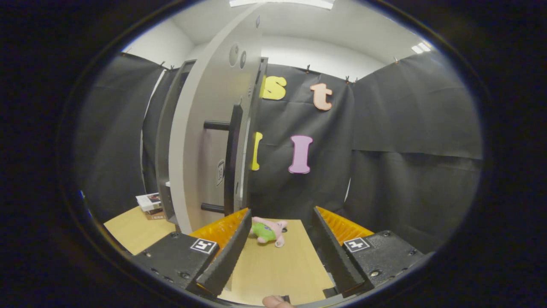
Q: Compute the depth of the surface at (x=336, y=207) in camera coordinates. Answer in inches. Tell me briefly.
A: Around 40 inches.
Q: Estimate the distance from the camera to the surface at (x=318, y=112). Answer in inches. Tell me briefly.
A: Its depth is about 39 inches.
Q: How far is the surface at (x=339, y=73) from me, looking through this camera? Answer in inches. Tell me briefly.
A: 39 inches, roughly.
Q: Less than 20 inches from the camera: is that where the surface at (x=295, y=65) is?
A: nope
